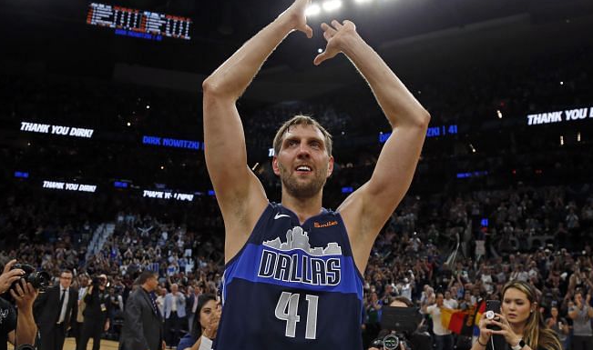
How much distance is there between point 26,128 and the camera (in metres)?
28.9

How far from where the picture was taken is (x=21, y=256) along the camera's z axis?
21.9 m

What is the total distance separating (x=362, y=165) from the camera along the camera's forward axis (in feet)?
94.1

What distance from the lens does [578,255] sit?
1716 cm

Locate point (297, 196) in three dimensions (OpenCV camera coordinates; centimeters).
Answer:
(0, 8, 229)

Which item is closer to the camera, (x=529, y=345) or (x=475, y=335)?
(x=529, y=345)

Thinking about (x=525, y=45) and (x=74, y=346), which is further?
(x=525, y=45)

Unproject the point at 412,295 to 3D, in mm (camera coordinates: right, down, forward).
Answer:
(3064, 3182, 15861)

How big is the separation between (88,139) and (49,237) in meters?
6.56

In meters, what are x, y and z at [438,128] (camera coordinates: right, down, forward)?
(5.96, -1.95, 25.03)

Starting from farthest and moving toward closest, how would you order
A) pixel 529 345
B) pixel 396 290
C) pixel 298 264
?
pixel 396 290
pixel 529 345
pixel 298 264

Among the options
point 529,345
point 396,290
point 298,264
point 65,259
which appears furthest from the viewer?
point 65,259

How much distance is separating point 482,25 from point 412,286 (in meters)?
14.4

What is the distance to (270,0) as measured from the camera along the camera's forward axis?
25.2 meters

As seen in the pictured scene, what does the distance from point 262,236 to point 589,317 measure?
11478 mm

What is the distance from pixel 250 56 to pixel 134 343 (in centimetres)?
624

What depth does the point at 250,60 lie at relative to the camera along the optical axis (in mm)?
2246

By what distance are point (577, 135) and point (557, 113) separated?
54.3 inches

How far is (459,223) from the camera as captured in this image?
2195 cm

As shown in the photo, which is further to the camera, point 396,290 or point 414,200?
point 414,200

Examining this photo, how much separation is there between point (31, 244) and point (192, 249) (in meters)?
6.62

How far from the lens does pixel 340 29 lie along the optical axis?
2.48 meters

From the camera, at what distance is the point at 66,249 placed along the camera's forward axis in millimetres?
23774
